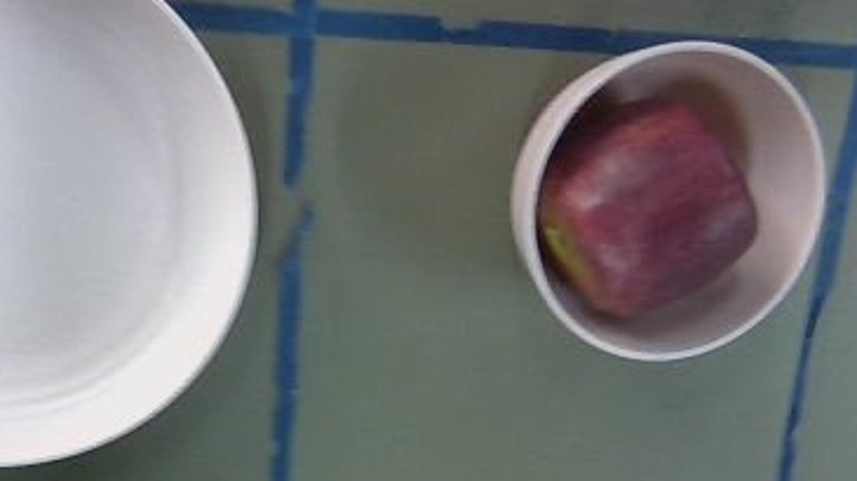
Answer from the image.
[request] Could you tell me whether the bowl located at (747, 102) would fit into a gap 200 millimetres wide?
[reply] yep
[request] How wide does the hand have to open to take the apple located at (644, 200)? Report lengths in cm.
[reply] 7.2 centimetres
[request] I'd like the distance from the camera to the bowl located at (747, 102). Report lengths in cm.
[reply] 40.4 centimetres
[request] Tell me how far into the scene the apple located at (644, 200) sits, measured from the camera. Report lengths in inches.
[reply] 15.1 inches
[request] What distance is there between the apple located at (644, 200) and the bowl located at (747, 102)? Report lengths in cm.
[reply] 6.2 centimetres
